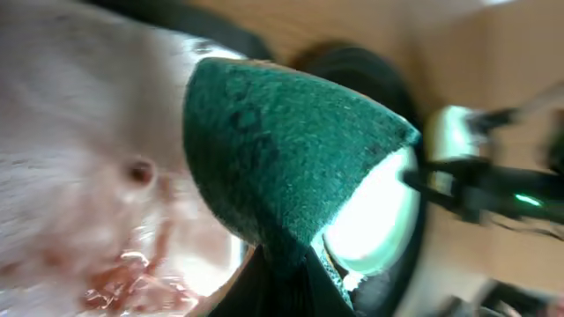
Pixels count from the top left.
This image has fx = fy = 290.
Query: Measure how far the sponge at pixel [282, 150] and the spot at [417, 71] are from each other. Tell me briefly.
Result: About 0.493m, straight-line.
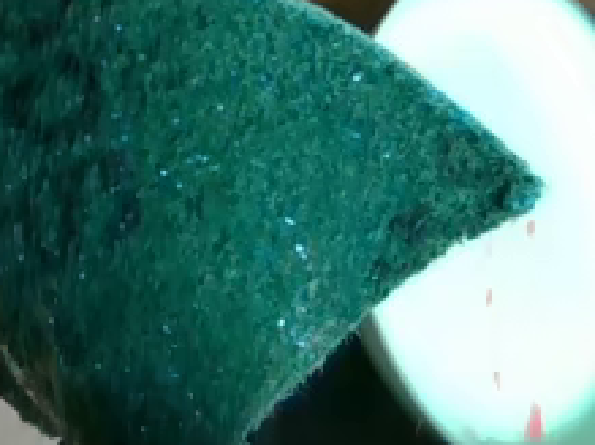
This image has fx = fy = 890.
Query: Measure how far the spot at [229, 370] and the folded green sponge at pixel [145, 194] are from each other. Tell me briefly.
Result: About 0.018m, straight-line.
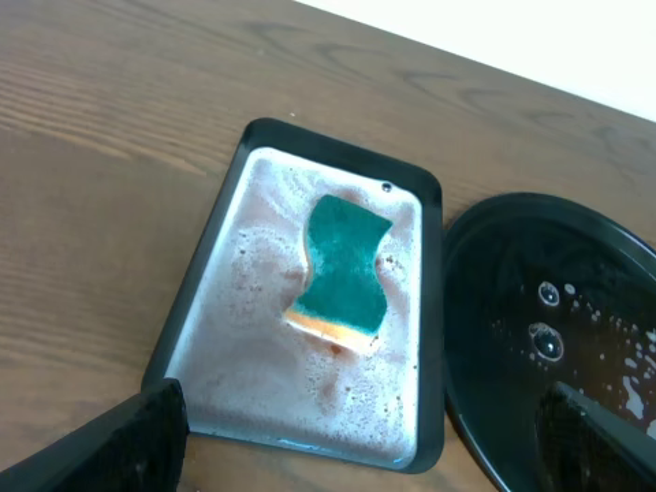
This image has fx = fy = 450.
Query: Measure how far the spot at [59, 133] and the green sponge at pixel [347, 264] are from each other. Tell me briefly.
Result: About 0.263m, straight-line.
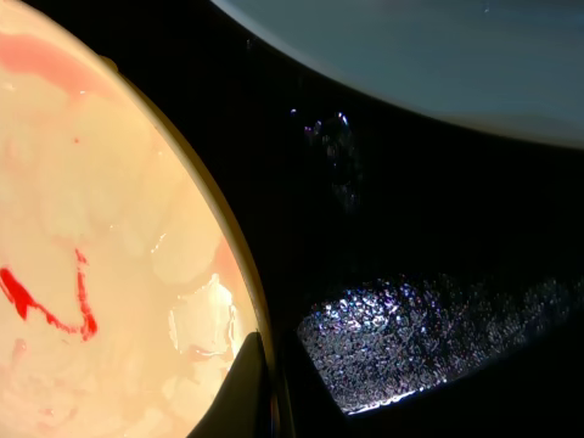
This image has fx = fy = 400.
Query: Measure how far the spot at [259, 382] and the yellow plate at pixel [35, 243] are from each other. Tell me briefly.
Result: About 0.078m, straight-line.
